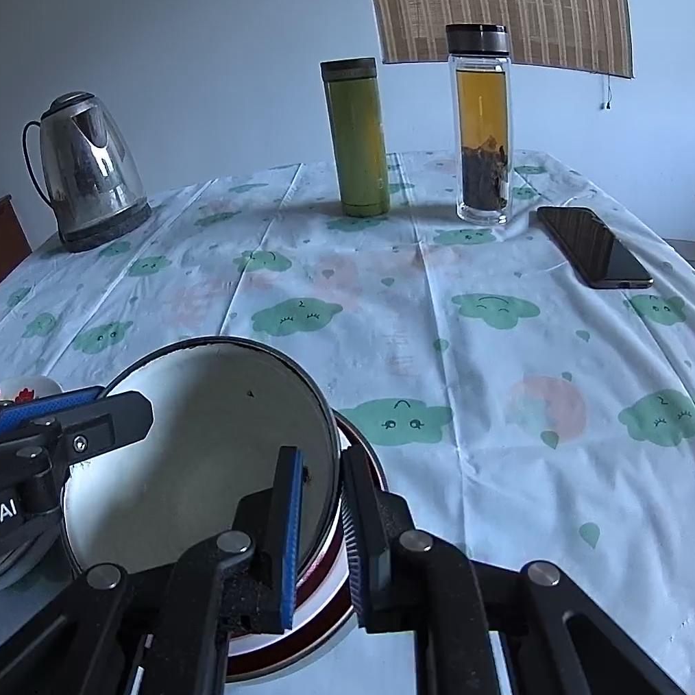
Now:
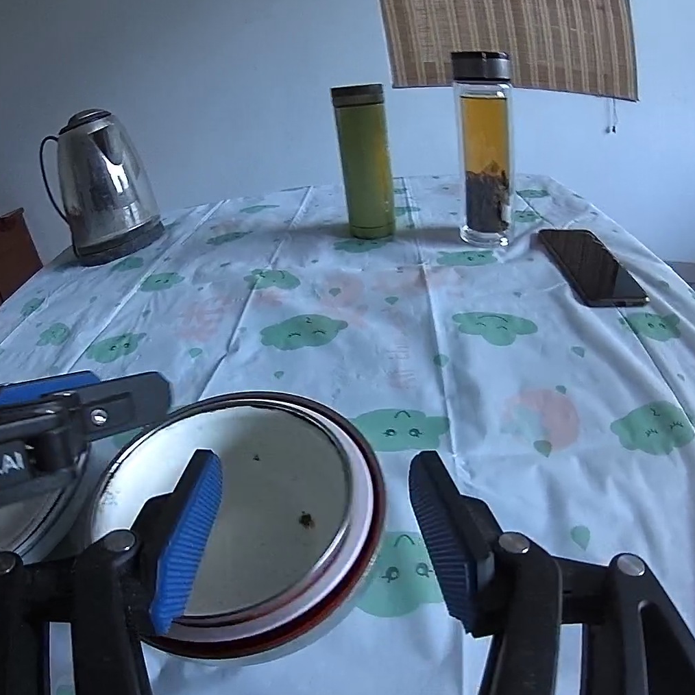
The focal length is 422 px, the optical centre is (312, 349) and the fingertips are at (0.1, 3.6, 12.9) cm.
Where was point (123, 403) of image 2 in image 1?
[102, 427]
